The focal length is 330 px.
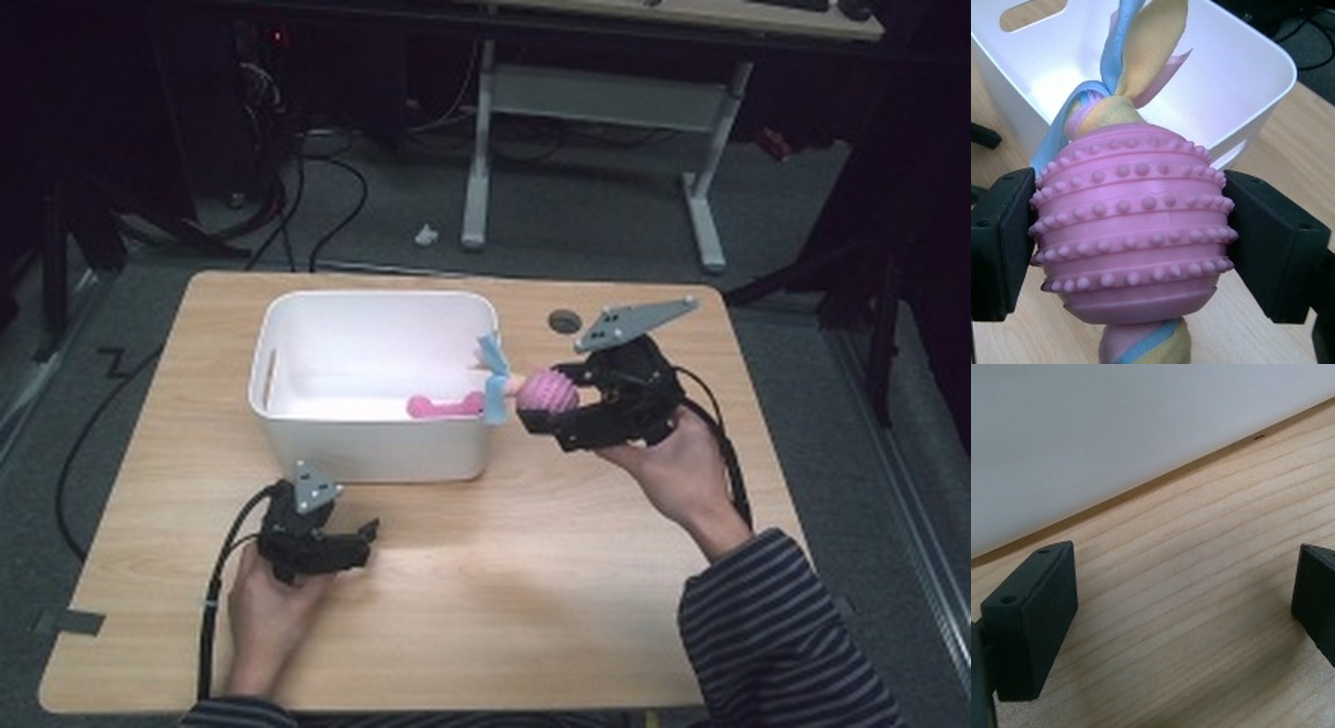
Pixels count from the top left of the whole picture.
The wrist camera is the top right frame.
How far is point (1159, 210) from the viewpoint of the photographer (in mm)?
73

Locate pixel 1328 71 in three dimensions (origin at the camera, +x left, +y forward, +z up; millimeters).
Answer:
(-735, 1536, 470)

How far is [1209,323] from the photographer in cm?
29.5

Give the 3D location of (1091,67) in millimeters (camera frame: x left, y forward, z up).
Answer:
(82, 427, 151)

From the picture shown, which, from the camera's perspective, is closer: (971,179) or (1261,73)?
(1261,73)

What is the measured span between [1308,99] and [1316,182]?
0.131 meters

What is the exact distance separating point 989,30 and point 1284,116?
360mm

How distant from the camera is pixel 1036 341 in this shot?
0.263m

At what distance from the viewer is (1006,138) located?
36.6 centimetres

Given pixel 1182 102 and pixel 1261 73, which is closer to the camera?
pixel 1261 73

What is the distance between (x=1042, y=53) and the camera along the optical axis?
14.90 inches

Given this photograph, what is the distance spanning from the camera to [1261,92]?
0.288 m

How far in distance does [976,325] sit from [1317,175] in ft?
1.260

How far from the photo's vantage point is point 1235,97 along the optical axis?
1.024 ft

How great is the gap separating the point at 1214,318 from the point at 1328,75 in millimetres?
1517

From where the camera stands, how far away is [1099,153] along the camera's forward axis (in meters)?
0.078

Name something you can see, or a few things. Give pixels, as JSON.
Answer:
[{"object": "pink knobbly ball toy", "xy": [1129, 226]}]
